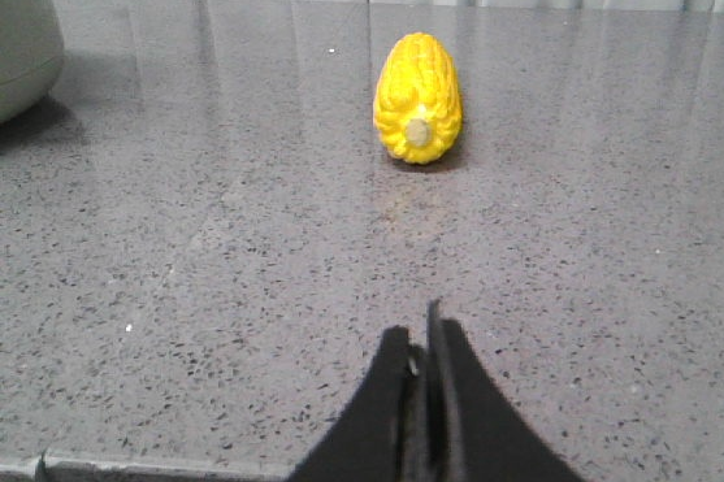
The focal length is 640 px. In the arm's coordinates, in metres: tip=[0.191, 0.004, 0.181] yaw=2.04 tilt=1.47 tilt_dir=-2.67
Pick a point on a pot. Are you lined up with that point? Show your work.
Pot: at (22, 17)
Where the gripper would land if lowered vertically: below the picture
Offset right in the picture ≈ -0.223 m
Offset up in the picture ≈ 0.280 m
Picture right, in the arm's axes = (cos(yaw), sin(yaw)) = (cos(2.04), sin(2.04)) = (-0.452, 0.892)
Picture up, in the arm's axes = (-sin(yaw), cos(yaw)) = (-0.892, -0.452)
Move = offset right × picture right + offset up × picture up = -0.223 × (-0.452, 0.892) + 0.280 × (-0.892, -0.452) = (-0.149, -0.325) m
Target = tip + move = (0.191, 0.004) + (-0.149, -0.325) = (0.042, -0.321) m
Length of the move = √((-0.149)² + (-0.325)²) = 0.358 m
Lined up (within 0.02 m)? 0.358 ≥ 0.02, so no
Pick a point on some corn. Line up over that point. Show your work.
Corn: at (417, 99)
Where the gripper would land if lowered vertically: below the picture
Offset right in the picture ≈ -0.002 m
Offset up in the picture ≈ 0.234 m
Picture right, in the arm's axes = (cos(yaw), sin(yaw)) = (cos(2.04), sin(2.04)) = (-0.452, 0.892)
Picture up, in the arm's axes = (-sin(yaw), cos(yaw)) = (-0.892, -0.452)
Move = offset right × picture right + offset up × picture up = -0.002 × (-0.452, 0.892) + 0.234 × (-0.892, -0.452) = (-0.208, -0.108) m
Target = tip + move = (0.191, 0.004) + (-0.208, -0.108) = (-0.017, -0.104) m
Length of the move = √((-0.208)² + (-0.108)²) = 0.234 m
Lined up before the move (within 0.02 m)? 0.234 ≥ 0.02, so no
